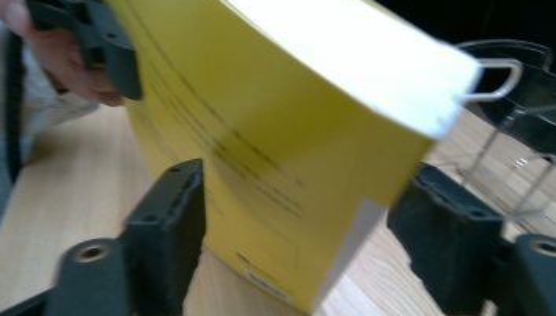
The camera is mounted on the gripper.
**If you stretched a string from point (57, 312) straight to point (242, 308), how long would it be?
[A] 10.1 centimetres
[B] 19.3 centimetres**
[B]

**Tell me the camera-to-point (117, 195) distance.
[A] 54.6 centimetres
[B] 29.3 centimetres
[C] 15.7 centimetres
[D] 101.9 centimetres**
[B]

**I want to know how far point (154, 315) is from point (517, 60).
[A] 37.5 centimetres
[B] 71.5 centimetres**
[A]

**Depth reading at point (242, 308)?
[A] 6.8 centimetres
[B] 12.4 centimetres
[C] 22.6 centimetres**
[C]

